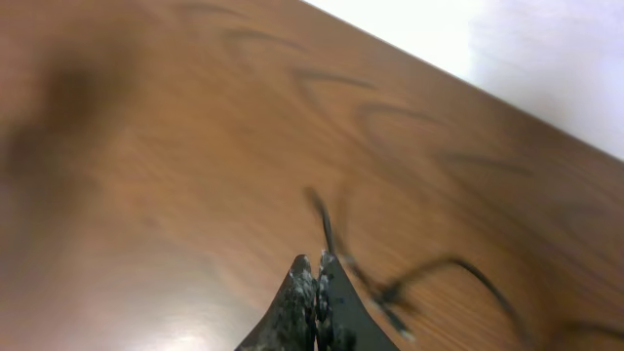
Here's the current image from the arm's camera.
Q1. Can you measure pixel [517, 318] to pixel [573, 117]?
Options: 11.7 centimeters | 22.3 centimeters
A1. 22.3 centimeters

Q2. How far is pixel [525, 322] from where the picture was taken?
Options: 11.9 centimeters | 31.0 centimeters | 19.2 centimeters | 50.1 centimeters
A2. 31.0 centimeters

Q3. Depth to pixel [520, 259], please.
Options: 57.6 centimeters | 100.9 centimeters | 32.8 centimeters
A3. 32.8 centimeters

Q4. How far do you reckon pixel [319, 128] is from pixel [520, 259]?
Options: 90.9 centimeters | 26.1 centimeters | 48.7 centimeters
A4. 26.1 centimeters

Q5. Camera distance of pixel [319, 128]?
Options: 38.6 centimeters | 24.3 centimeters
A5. 38.6 centimeters

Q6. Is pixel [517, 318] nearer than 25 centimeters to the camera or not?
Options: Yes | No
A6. No

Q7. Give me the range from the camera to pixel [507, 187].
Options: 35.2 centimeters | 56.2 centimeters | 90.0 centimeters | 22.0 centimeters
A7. 35.2 centimeters

